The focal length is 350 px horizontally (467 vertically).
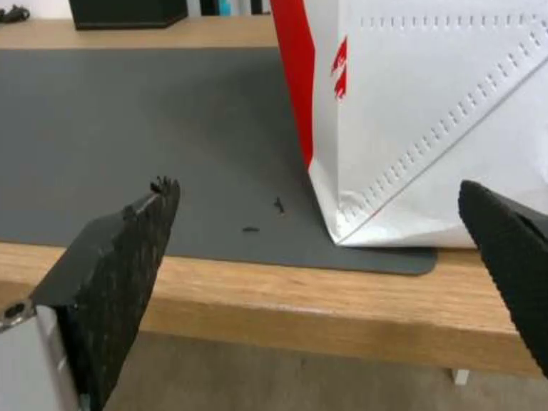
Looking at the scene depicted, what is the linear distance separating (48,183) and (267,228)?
20.5cm

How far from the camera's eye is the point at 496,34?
0.514ft

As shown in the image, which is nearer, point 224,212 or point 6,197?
point 224,212

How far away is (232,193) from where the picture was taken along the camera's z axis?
0.269m

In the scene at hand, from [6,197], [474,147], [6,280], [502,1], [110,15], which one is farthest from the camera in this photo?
[110,15]

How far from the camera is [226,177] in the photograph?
287 millimetres

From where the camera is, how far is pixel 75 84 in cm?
49.9

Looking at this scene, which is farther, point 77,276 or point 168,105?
point 168,105

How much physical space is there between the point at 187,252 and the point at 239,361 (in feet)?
3.127

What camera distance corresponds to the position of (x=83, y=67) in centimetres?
55.3

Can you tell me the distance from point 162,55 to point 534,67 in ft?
1.776

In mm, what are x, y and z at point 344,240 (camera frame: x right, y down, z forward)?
(46, 17, 220)

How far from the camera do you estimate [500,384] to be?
96.0 cm

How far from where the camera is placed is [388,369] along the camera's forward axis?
1.035m

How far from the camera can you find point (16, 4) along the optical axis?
887 millimetres

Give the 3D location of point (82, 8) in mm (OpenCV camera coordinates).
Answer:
(-392, -303, 718)

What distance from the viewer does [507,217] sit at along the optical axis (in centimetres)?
9.7

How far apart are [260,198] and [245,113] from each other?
13.8 cm

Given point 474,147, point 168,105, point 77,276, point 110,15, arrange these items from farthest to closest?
point 110,15 > point 168,105 > point 474,147 > point 77,276

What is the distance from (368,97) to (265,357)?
1013 millimetres

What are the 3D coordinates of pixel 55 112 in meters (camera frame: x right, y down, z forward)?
(-0.263, -0.085, 0.429)

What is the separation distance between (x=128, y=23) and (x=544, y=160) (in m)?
0.747

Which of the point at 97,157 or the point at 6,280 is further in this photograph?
the point at 97,157
